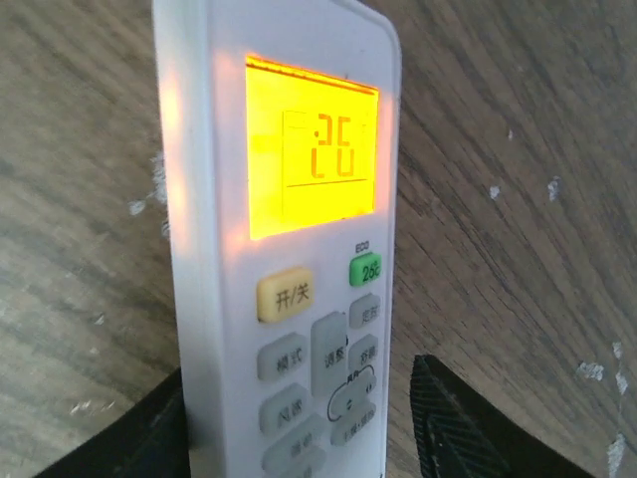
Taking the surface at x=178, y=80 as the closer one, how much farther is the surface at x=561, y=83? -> Roughly 6.3 cm.
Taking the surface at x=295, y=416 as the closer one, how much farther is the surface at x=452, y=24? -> Roughly 2.9 cm.
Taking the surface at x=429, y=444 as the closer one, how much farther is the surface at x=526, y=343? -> Roughly 5.1 cm.
